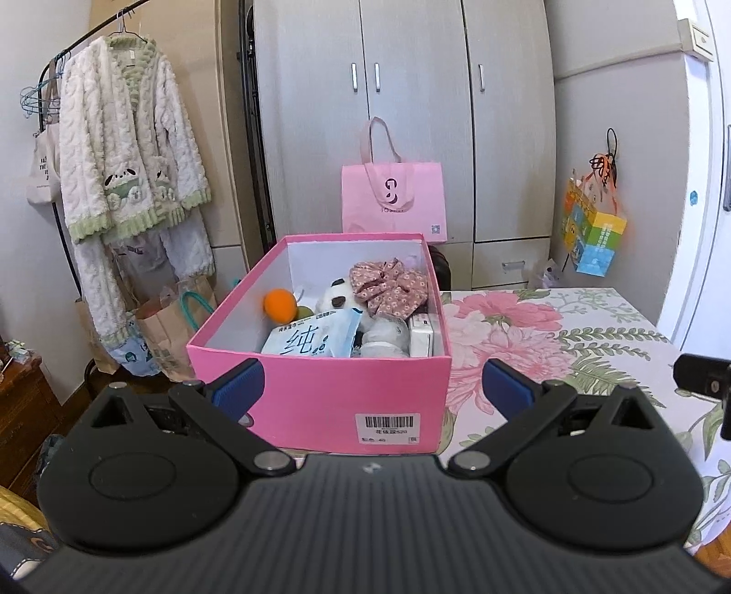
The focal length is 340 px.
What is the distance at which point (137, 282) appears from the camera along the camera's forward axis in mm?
1302

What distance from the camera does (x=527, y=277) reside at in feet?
4.208

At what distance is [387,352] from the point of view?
338mm

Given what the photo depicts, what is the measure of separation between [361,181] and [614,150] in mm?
790

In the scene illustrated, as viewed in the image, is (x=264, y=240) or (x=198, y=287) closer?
(x=198, y=287)

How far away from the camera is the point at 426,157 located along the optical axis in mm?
1072

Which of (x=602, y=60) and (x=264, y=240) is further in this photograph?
(x=264, y=240)

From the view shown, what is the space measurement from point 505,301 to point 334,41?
0.945m

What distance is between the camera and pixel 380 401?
0.781 feet

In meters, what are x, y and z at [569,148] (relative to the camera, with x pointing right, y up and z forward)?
(0.731, 0.486, 1.023)

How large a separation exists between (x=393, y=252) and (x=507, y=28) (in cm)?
103.8

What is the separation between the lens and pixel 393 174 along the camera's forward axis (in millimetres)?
1014

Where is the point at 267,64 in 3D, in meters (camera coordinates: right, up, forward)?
(-0.331, 0.702, 0.908)

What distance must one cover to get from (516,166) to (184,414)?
1256 mm

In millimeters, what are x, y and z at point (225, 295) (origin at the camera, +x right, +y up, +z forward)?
(-608, -60, 1356)

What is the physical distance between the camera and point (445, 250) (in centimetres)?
121.2

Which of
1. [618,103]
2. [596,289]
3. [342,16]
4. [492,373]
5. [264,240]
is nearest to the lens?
[492,373]

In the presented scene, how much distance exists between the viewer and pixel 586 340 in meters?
0.385

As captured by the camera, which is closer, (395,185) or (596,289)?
(596,289)

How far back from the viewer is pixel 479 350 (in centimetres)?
40.0

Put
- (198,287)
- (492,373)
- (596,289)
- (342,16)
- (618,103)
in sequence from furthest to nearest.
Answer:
1. (198,287)
2. (342,16)
3. (618,103)
4. (596,289)
5. (492,373)

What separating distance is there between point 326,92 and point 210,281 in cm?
87.8

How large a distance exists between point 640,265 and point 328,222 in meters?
0.982
